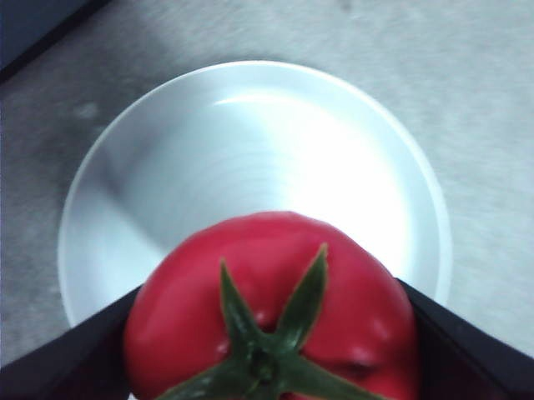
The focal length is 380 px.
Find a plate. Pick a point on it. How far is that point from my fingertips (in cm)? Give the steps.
Where the fingertips would meet: at (276, 291), depth: about 12.3 cm
Plate: at (126, 167), depth: about 18.2 cm
Forward = object depth - fingertip depth = 18.2 - 12.3 = 5.9 cm
Right of the fingertips: about -7.1 cm
Down from the fingertips: about -4.6 cm
Straight-line distance = sqrt(forward^2 + right^2 + down^2) = sqrt(5.9^2 + (-7.1)^2 + (-4.6)^2) = 10.3 cm
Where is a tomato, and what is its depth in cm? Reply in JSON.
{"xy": [275, 320], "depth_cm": 8.8}
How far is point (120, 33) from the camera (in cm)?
19.0
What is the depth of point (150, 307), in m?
0.094
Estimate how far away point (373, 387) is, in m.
0.084
